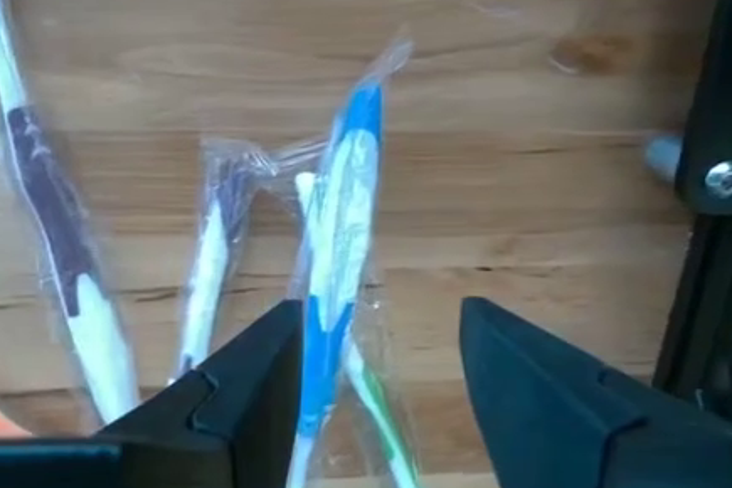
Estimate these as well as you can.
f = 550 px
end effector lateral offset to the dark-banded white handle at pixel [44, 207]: left 99 millimeters
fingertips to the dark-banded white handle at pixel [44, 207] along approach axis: 59 millimeters
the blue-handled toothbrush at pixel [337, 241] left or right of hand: left
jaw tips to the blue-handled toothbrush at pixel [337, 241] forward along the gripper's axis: 48 millimeters
